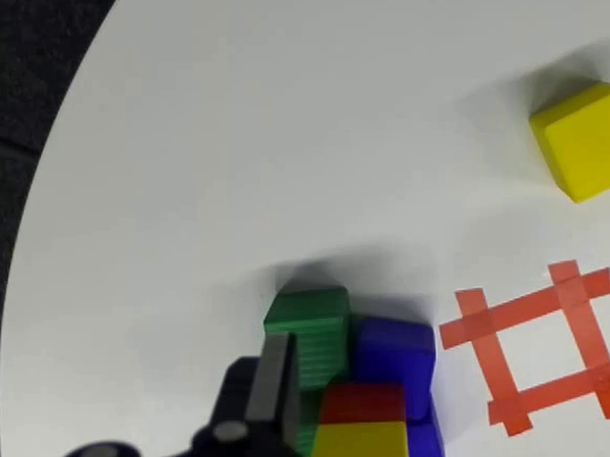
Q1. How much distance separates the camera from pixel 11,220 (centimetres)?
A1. 131.7 centimetres

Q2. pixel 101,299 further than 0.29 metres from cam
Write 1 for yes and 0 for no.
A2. 1

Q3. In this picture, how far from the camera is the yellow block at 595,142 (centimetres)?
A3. 39.6 centimetres

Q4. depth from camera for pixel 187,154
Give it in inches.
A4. 18.9 inches

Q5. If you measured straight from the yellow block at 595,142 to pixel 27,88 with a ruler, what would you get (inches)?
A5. 42.3 inches

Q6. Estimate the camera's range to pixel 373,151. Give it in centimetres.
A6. 46.4 centimetres

